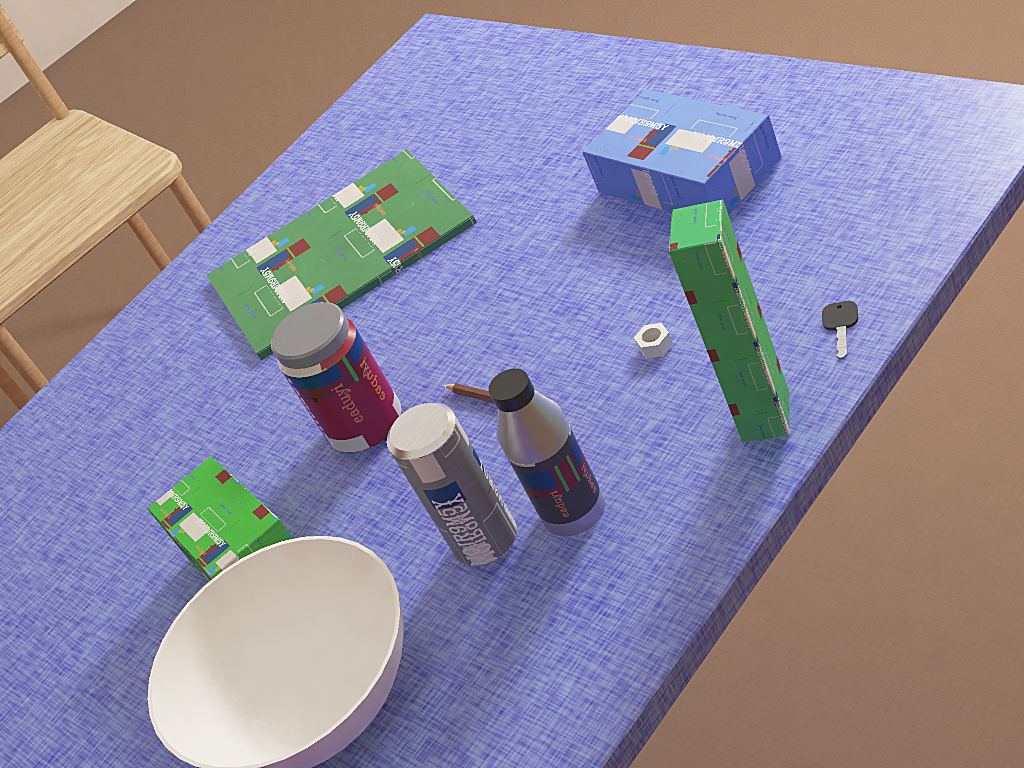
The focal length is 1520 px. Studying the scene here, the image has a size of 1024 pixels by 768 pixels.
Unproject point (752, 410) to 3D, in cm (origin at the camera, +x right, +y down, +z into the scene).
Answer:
(17.7, 1.9, 111.7)

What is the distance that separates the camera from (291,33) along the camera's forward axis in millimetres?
3698

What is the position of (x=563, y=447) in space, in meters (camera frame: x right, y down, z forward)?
(0.037, 0.045, 1.088)

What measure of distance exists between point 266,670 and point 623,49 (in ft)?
2.54

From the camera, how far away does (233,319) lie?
1497 mm

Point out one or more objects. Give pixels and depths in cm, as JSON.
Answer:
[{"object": "nut", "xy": [656, 345], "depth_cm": 123.2}, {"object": "bottle", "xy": [545, 455], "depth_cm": 108.2}]

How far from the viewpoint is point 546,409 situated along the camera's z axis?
3.532ft

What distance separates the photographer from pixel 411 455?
1.07 meters

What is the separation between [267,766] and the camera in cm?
100.2

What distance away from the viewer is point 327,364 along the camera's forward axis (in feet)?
4.01

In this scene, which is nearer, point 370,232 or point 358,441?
point 358,441

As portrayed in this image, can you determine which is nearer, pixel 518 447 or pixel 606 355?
pixel 518 447

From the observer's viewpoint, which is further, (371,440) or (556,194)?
(556,194)

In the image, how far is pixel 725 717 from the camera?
6.347 feet

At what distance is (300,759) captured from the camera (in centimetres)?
100.7

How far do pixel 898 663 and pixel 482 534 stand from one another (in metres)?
0.95

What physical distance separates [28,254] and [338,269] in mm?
1156

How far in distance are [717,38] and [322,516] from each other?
2013 mm
